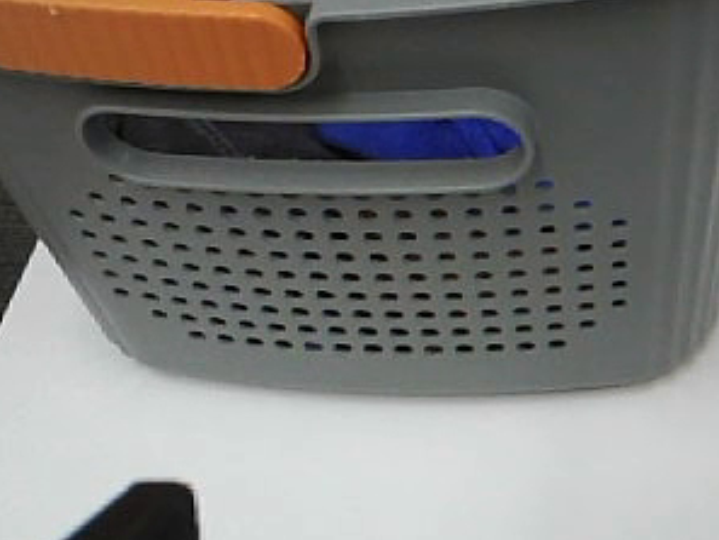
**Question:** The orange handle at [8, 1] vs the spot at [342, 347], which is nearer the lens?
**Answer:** the orange handle at [8, 1]

